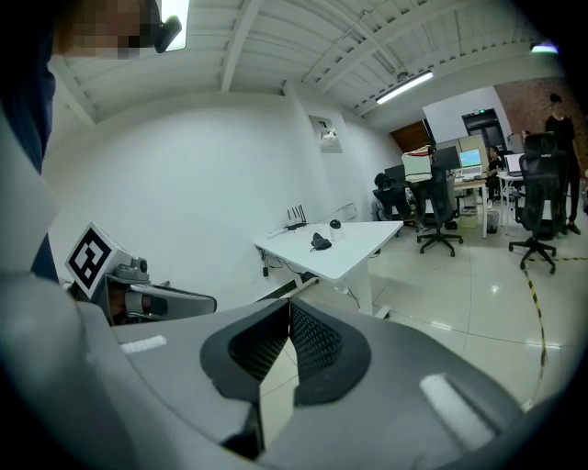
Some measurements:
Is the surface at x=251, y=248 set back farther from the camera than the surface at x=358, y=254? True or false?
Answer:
true
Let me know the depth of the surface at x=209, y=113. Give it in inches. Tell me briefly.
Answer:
The surface at x=209, y=113 sits about 45.3 in away.
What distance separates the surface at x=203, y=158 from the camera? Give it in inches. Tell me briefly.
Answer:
It's about 46.0 in away.
